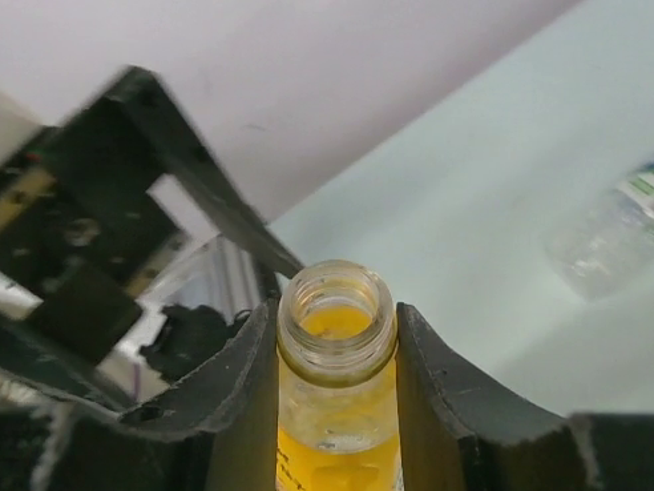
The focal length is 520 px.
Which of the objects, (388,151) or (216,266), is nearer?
(388,151)

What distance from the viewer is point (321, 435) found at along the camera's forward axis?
0.154 meters

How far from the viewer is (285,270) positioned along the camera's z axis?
0.267 m

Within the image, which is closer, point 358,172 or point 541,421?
point 541,421

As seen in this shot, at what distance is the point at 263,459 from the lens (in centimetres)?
9.9

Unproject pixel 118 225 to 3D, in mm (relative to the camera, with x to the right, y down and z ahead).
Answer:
(-104, -10, 264)

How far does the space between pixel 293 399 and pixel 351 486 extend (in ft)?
0.151

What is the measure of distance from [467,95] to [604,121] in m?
0.211

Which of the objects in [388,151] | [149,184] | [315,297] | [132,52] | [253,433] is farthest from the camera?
[388,151]

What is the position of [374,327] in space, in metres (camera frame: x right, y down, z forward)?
(0.013, 0.022, 0.139)

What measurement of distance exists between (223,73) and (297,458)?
2.110ft

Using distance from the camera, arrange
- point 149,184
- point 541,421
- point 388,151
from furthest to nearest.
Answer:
1. point 388,151
2. point 149,184
3. point 541,421

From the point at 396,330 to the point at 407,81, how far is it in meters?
0.713

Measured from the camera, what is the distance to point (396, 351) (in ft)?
0.437

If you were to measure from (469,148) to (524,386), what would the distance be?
1.094 feet

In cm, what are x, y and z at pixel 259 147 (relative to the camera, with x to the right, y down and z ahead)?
(-10.2, -14.9, 79.9)

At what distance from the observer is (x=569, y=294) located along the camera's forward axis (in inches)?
19.12

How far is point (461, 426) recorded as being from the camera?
66 mm

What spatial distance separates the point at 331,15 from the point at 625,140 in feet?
1.323

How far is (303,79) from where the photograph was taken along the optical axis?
751 millimetres

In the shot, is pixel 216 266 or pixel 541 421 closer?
pixel 541 421

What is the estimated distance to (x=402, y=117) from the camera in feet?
2.717

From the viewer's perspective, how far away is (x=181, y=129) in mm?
242
